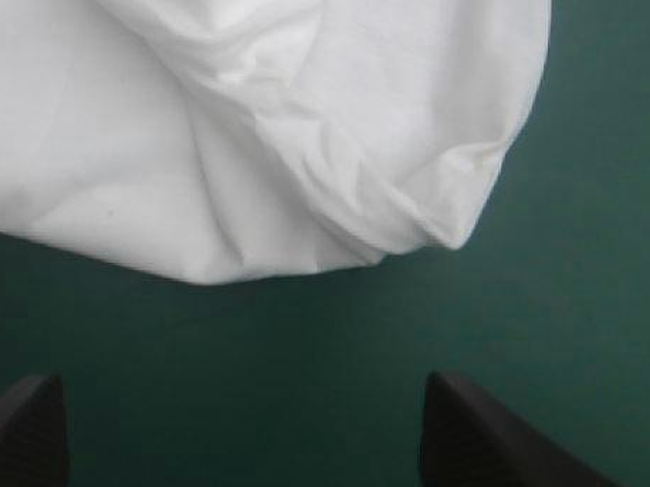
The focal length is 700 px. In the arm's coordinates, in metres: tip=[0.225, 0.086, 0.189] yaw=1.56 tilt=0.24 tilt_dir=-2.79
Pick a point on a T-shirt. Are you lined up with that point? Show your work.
T-shirt: at (247, 115)
Spot straight below the gripper: (264, 288)
Error right in the image ≈ -0.007 m
Error up in the image ≈ 0.058 m
Image right, in the arm's axes = (cos(yaw), sin(yaw)) = (cos(1.56), sin(1.56)) = (0.011, 1.000)
Image up, in the arm's axes = (-sin(yaw), cos(yaw)) = (-1.000, 0.011)
Move = error right * image right + error up * image up = -0.007 * (0.011, 1.000) + 0.058 * (-1.000, 0.011) = (-0.058, -0.006) m
New position = tip + move = (0.225, 0.086) + (-0.058, -0.006) = (0.167, 0.080) m
Distance to move = sqrt((-0.058)^2 + (-0.006)^2) = 0.058 m
Lined up (within 0.02 m)? 0.058 >= 0.02, so no
